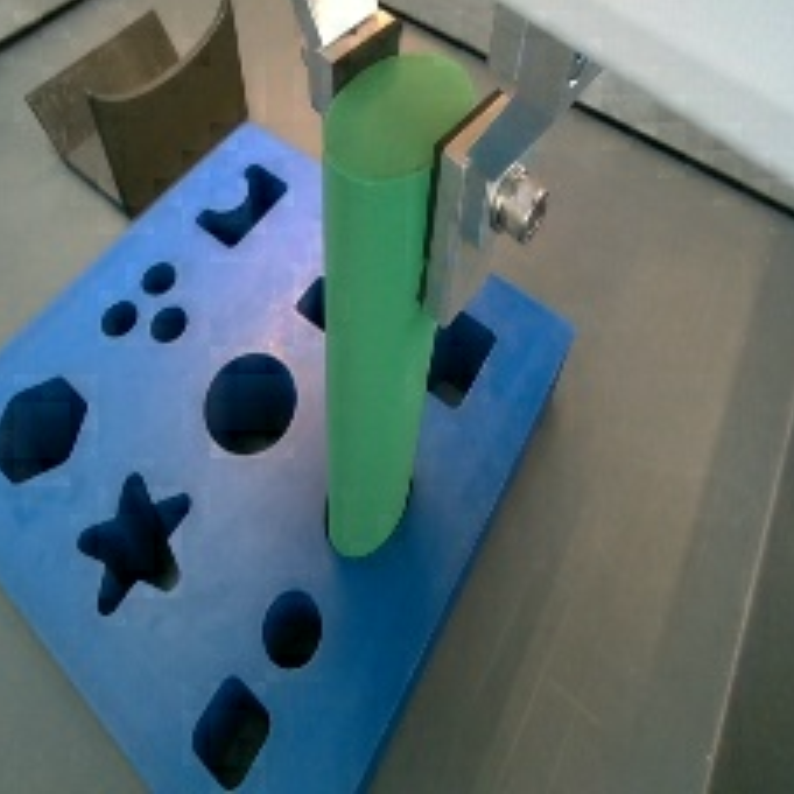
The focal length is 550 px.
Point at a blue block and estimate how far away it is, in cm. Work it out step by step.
Pixel: (141, 473)
Endpoints: (18, 340), (446, 611)
Size in pixels = sqrt((446 - 18)^2 + (611 - 340)^2) = 507 px
Actual size: about 23.1 cm
Depth = focal length * actual size / size in pixels = 550 * 23.1 / 507 = 25.1 cm
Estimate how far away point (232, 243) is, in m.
0.333
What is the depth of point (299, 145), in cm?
42.8
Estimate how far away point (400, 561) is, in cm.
22.2
